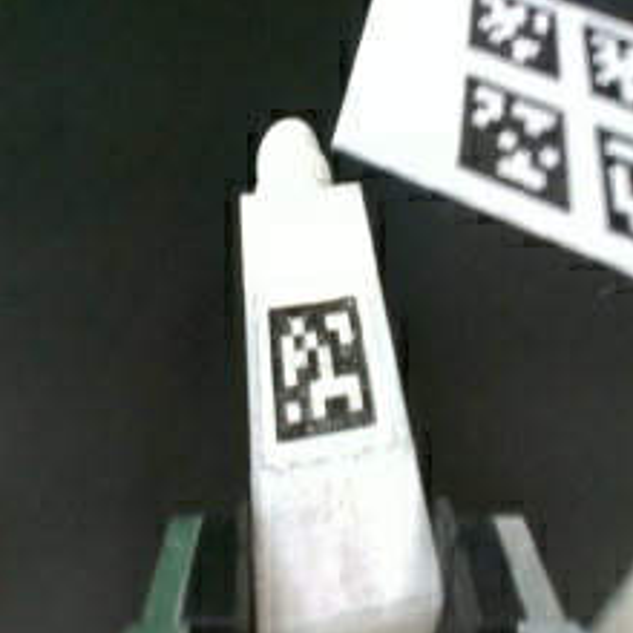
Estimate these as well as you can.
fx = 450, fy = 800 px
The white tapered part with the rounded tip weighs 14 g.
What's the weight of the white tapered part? 14 g
Estimate the distance that separates the surface at (479, 99) and the white tagged sheet at (427, 110). Approximately 28 mm.
What's the depth to the surface at (73, 64)? 207 mm.
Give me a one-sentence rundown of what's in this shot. A white tapered part with a rounded tip and a black-and-white square tag sits between the gripper fingers over a dark surface, with a white sheet of similar tags at the upper right.
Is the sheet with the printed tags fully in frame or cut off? It's cut off by the edge of the frame.
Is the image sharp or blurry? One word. Blurry
Find out if the white tagged sheet at (427, 110) is farther than 90 mm from the camera yes
Can you see whether the leg at (326, 338) or the surface at (392, 269) is farther from the camera? The surface at (392, 269) is the more distant one.
